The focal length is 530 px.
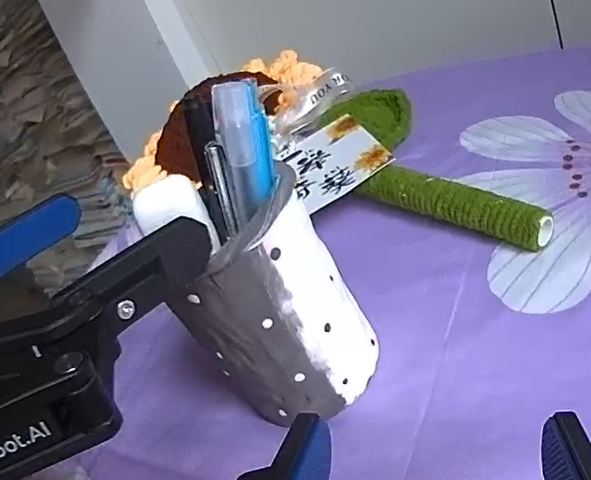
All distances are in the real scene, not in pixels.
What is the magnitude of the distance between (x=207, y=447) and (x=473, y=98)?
0.328 meters

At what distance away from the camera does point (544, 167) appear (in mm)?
294

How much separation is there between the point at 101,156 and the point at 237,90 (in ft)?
3.534

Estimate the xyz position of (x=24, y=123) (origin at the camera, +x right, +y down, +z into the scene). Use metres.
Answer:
(-0.699, -0.295, 1.187)

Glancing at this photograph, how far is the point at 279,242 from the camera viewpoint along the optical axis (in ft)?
0.616

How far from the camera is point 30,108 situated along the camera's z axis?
1139 millimetres

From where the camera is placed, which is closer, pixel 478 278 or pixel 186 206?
pixel 186 206

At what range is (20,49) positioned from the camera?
3.326 feet

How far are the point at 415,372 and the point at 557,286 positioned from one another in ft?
0.255

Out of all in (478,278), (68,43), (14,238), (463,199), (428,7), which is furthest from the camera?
(68,43)

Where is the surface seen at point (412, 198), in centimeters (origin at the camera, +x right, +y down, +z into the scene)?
(6.7, -2.4, 29.8)

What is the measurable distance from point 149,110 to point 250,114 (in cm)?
75.1

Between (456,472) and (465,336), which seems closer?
(456,472)

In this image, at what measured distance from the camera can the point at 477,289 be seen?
0.801 feet

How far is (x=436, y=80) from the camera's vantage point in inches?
18.23

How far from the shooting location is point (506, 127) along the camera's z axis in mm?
350

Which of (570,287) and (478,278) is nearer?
(570,287)

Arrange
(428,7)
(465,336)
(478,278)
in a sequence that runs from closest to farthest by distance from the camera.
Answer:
(465,336)
(478,278)
(428,7)

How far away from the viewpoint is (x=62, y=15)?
799mm

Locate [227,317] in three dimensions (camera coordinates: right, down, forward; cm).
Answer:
(-2.5, 2.7, 19.0)

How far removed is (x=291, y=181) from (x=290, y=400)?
9.1 centimetres

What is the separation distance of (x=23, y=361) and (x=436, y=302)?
0.194 m

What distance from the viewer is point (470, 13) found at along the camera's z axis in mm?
620
